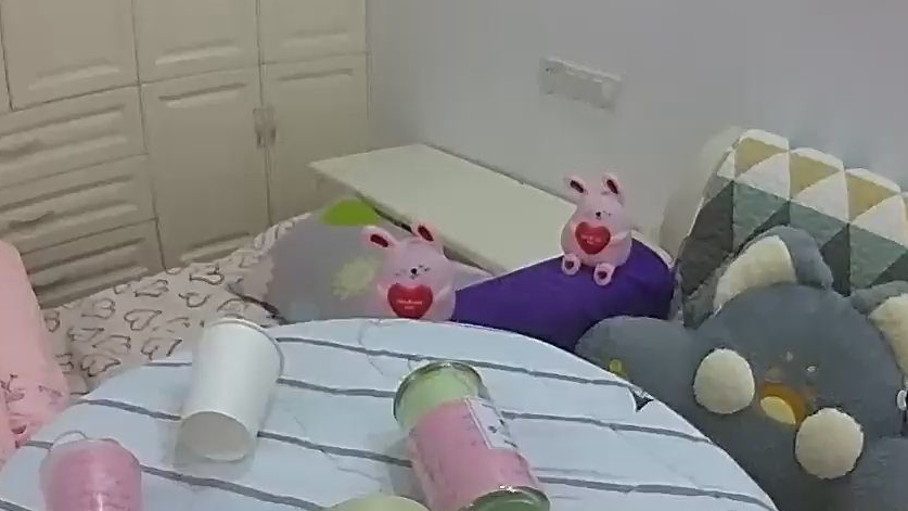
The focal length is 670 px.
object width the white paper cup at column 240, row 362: 60 mm
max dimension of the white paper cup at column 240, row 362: 106 mm
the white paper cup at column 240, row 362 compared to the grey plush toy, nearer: the white paper cup
